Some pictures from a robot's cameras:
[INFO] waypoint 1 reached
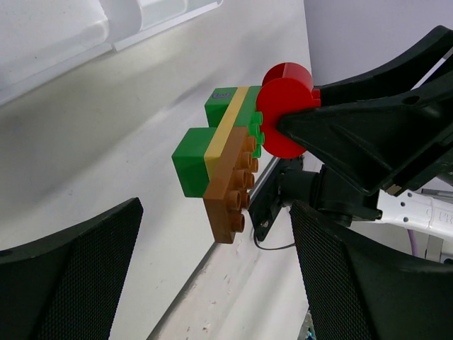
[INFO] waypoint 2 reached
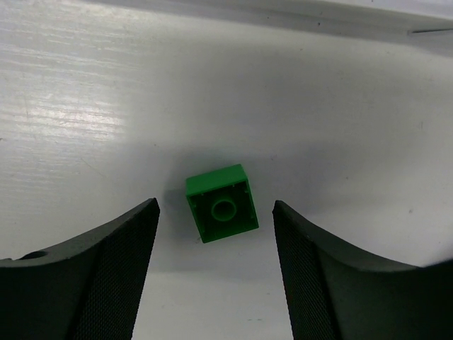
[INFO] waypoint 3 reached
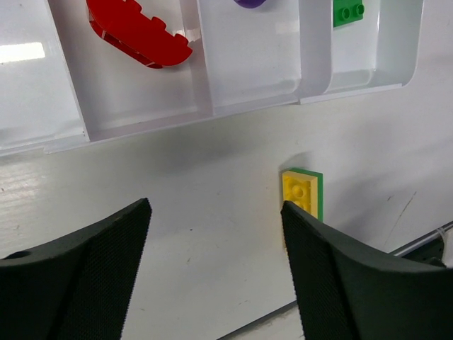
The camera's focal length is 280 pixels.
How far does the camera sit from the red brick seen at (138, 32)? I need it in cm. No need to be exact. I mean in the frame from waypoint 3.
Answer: 15 centimetres
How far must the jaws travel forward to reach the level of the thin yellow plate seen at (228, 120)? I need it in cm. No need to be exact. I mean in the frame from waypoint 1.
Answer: 5 centimetres
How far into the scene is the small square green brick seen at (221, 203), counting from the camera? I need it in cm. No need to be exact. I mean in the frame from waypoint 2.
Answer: 14 centimetres
